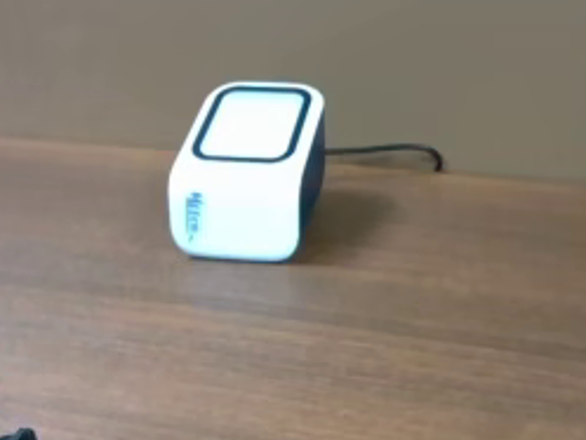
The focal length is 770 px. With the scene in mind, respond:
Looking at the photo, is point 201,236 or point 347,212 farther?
point 347,212

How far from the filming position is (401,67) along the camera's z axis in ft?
1.991

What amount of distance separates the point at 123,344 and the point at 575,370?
9.91 inches

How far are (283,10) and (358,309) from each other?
275 millimetres

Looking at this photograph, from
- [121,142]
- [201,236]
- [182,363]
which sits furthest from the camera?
[121,142]

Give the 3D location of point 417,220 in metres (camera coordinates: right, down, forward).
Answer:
(0.094, 0.000, 0.561)

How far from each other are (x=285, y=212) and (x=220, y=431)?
16.3 cm

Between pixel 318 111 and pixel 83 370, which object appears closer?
pixel 83 370

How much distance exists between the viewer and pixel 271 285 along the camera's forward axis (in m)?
0.497

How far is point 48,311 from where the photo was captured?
0.491 m

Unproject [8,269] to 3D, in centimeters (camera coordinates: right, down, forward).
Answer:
(-18.6, 3.2, 54.3)

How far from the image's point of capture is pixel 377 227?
558 mm

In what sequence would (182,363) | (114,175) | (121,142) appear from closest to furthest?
(182,363), (114,175), (121,142)

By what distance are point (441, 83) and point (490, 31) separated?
0.058 metres

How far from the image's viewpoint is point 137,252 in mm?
549

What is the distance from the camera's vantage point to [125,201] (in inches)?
24.66

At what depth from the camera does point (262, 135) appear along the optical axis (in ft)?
1.751

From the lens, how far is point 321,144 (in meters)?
0.550

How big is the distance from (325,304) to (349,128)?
220mm

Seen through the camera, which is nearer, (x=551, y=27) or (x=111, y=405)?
(x=111, y=405)

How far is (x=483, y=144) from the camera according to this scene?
2.009ft

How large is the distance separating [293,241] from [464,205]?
148 mm

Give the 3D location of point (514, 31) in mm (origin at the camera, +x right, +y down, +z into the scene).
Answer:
(169, -144, 561)
